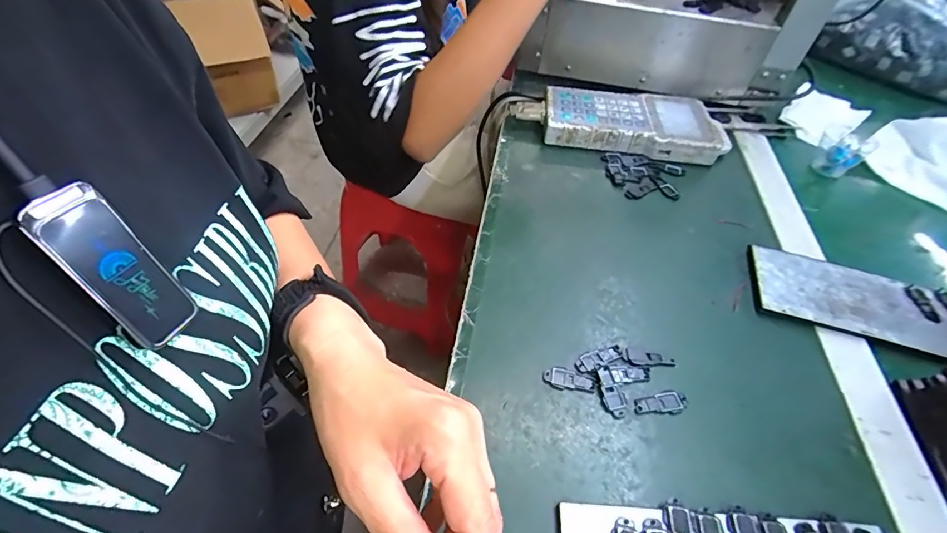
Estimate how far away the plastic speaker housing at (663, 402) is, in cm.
32.8
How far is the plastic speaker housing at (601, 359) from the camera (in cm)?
34.9
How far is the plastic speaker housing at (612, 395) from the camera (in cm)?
33.0
